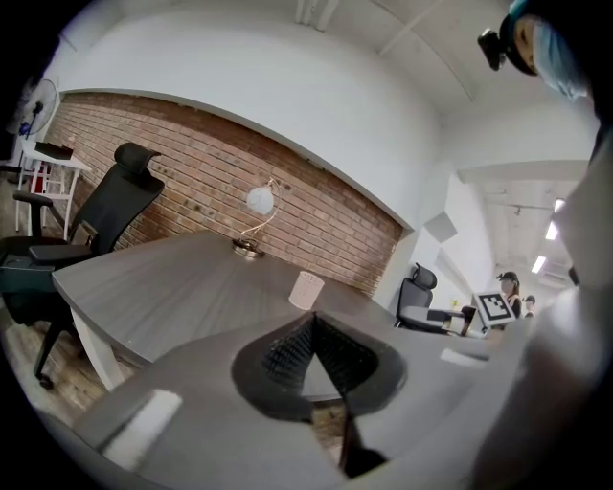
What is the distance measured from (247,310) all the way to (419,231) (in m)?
1.327

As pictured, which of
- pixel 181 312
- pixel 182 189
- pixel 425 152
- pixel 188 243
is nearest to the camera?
pixel 181 312

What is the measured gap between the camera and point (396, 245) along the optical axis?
1.196 meters

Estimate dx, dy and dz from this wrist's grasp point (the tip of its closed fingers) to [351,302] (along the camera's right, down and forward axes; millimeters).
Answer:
(218, 258, 596)

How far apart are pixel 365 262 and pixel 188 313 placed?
1151 mm

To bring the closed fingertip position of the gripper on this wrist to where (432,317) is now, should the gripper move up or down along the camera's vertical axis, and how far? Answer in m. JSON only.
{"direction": "down", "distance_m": 0.064}

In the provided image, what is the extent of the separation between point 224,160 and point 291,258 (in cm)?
76.3

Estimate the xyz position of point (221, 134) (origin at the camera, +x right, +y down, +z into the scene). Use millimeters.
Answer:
(-541, -689, 699)

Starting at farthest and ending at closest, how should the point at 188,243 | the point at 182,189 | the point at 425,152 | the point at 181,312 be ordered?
1. the point at 425,152
2. the point at 182,189
3. the point at 188,243
4. the point at 181,312

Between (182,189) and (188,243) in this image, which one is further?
(182,189)

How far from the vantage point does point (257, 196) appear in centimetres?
62.2

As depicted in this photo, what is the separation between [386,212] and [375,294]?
2.361ft

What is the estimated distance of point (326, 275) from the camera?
1.041 metres

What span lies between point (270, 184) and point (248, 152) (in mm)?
327

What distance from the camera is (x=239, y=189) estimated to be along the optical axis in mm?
796

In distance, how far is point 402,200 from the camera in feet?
3.216

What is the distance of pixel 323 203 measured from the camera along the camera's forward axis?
95.2cm

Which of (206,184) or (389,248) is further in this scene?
(389,248)

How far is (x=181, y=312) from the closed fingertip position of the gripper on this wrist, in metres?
0.252

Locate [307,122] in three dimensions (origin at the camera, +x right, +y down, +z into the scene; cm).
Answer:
(0.1, -72.3, 70.7)

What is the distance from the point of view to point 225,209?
0.791 metres

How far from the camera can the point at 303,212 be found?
3.038 feet

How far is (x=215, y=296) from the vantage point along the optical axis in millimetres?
286

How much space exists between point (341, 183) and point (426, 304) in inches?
49.49

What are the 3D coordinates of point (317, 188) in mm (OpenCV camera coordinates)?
(65, -372, 925)

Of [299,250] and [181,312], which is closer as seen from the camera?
[181,312]

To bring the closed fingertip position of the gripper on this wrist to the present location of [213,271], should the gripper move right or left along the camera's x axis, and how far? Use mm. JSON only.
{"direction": "left", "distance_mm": 291}
